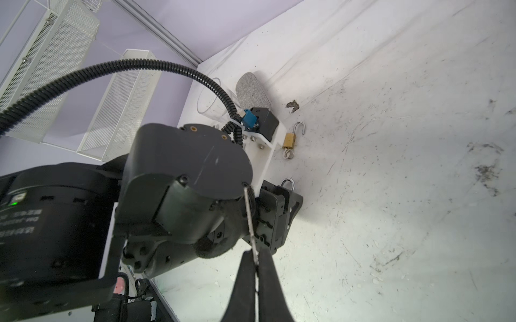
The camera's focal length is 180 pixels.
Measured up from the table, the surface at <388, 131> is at 0.000m.
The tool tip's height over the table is 0.178m.
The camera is 0.259m above the table.
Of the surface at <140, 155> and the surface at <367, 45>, the surface at <367, 45> is lower.
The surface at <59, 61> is 0.327m above the table.
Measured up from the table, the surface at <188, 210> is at 0.207m.
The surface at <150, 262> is 0.192m above the table.
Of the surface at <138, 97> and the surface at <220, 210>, the surface at <138, 97> is lower.
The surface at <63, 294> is 0.234m above the table.
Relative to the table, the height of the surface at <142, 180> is 0.231m.
